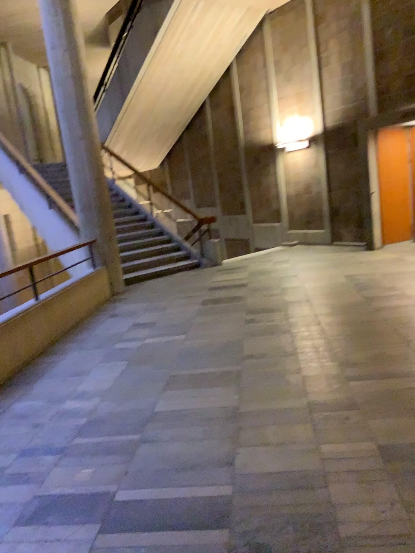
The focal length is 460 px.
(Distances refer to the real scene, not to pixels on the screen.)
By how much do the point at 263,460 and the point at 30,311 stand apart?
10.2 feet

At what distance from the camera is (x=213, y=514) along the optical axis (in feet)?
6.74

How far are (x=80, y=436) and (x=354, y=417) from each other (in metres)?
1.69

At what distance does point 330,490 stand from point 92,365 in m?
2.57

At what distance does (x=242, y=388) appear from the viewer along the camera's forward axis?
327 cm

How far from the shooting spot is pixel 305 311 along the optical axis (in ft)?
15.8

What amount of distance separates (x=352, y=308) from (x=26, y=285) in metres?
3.40

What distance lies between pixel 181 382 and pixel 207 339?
89cm

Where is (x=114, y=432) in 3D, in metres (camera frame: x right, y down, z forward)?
(-0.58, 1.02, 2.90)

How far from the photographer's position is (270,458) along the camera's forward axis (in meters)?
2.41

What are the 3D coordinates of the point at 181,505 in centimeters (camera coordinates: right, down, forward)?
(-12, 109, 213)

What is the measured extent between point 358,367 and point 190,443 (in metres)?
1.43

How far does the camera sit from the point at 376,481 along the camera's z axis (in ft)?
6.94

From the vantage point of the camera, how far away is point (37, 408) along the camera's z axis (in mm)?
3398

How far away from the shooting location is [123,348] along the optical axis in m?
4.44

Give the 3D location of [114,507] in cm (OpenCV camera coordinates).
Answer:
(-44, 113, 219)

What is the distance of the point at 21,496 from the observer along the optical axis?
2363 millimetres

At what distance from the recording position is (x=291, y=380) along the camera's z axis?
3295 mm
